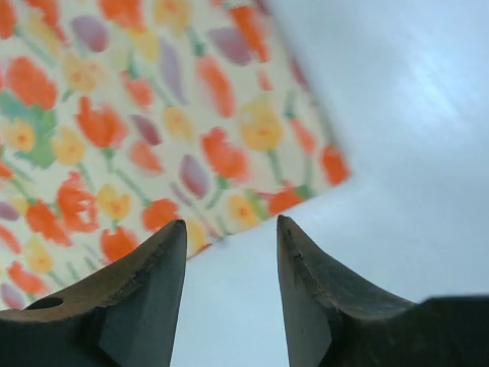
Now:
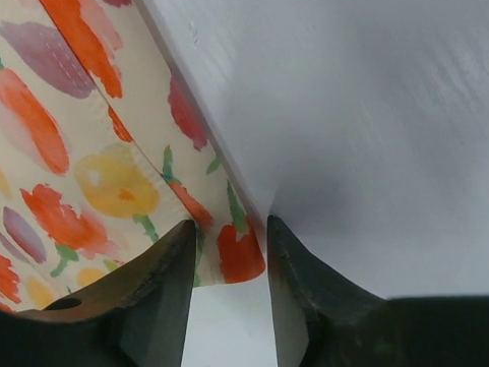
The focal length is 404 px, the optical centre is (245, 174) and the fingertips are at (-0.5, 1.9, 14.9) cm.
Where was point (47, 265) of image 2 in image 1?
[206, 199]
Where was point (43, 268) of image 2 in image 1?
[201, 203]
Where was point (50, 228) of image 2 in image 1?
[214, 162]
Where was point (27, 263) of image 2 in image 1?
[187, 204]
